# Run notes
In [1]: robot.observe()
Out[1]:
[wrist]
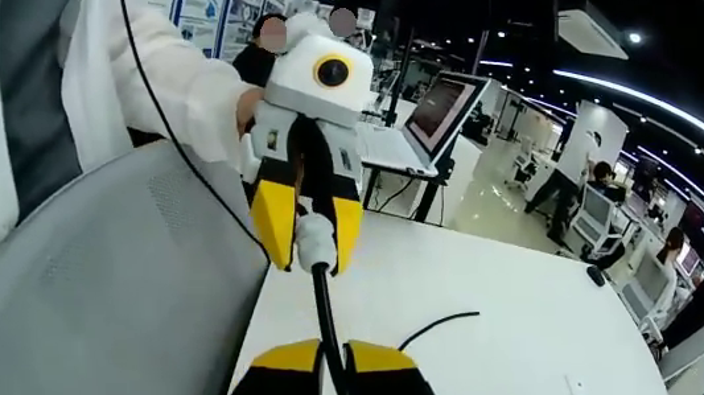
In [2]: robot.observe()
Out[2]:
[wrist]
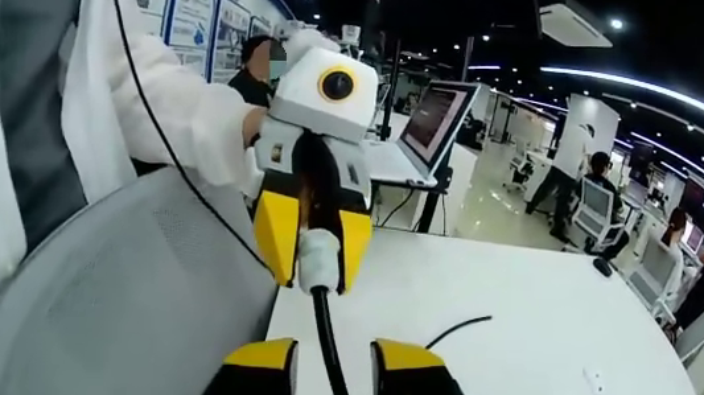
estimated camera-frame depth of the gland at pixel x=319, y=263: 5 inches
